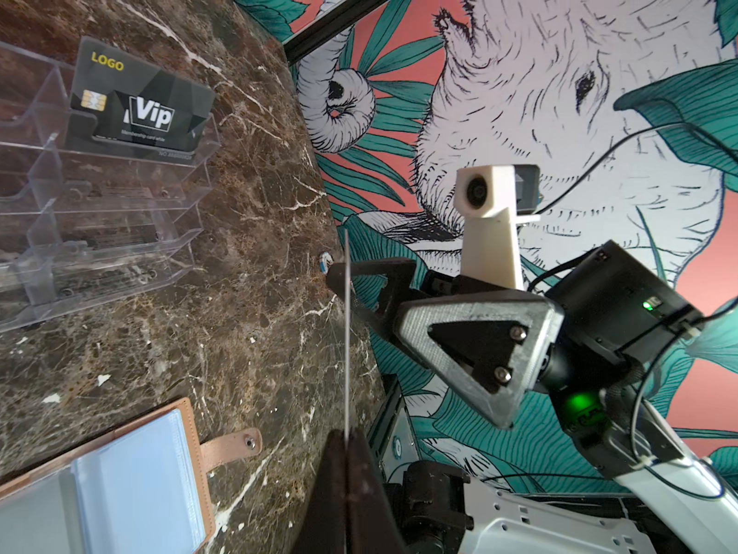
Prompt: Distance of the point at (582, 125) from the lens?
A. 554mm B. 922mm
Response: A. 554mm

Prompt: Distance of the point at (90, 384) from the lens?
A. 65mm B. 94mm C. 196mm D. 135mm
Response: C. 196mm

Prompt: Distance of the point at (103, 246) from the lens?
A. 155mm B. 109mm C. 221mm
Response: C. 221mm

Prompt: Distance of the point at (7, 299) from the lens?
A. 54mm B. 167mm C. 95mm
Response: B. 167mm

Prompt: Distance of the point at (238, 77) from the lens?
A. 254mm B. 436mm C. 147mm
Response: B. 436mm

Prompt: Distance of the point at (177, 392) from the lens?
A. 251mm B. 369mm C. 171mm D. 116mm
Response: A. 251mm

